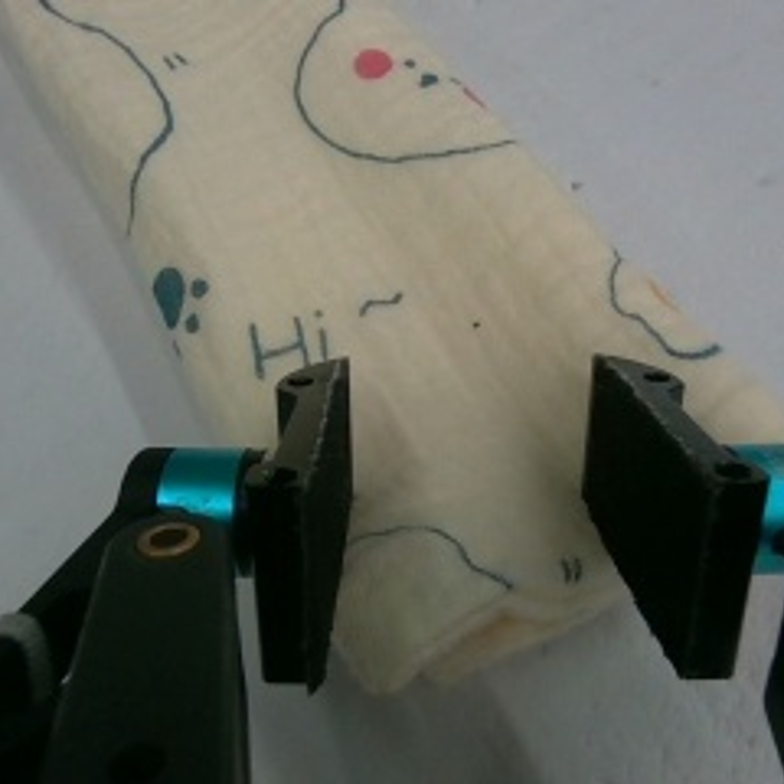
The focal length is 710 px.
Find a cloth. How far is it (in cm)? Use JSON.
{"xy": [344, 220], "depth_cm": 13.0}
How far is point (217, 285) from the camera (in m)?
0.121
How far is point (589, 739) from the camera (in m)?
0.097
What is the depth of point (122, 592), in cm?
5.9
